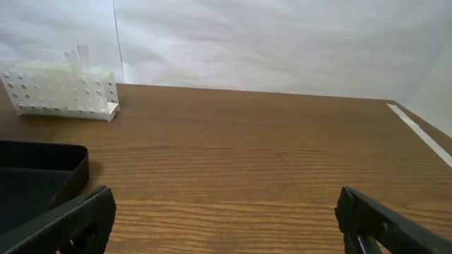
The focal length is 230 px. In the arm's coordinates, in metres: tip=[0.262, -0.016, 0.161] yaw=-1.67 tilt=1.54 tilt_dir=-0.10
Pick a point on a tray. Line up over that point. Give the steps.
Tray: pixel (35, 179)
Going straight down, the gripper lands: below the image
Gap right in the image ≈ -0.252 m
Gap up in the image ≈ 0.165 m
Image right, in the arm's axes = (cos(yaw), sin(yaw)) = (cos(-1.67), sin(-1.67)) = (-0.099, -0.995)
Image up, in the arm's axes = (-sin(yaw), cos(yaw)) = (0.995, -0.099)
Move = gap right × image right + gap up × image up = -0.252 × (-0.099, -0.995) + 0.165 × (0.995, -0.099) = (0.189, 0.234) m
Target = tip + move = (0.262, -0.016) + (0.189, 0.234) = (0.451, 0.218) m
Length of the move = √(0.189² + 0.234²) = 0.301 m
Lined up to begin with (within 0.02 m)? 0.301 ≥ 0.02, so no
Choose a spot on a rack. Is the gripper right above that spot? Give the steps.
Rack: pixel (64, 92)
Going straight down, the gripper lands: below the image
Gap right in the image ≈ -0.290 m
Gap up in the image ≈ 0.320 m
Image right, in the arm's axes = (cos(yaw), sin(yaw)) = (cos(-1.67), sin(-1.67)) = (-0.099, -0.995)
Image up, in the arm's axes = (-sin(yaw), cos(yaw)) = (0.995, -0.099)
Move = gap right × image right + gap up × image up = -0.290 × (-0.099, -0.995) + 0.320 × (0.995, -0.099) = (0.347, 0.257) m
Target = tip + move = (0.262, -0.016) + (0.347, 0.257) = (0.609, 0.241) m
Length of the move = √(0.347² + 0.257²) = 0.432 m
Lined up (within 0.02 m)? 0.432 ≥ 0.02, so no
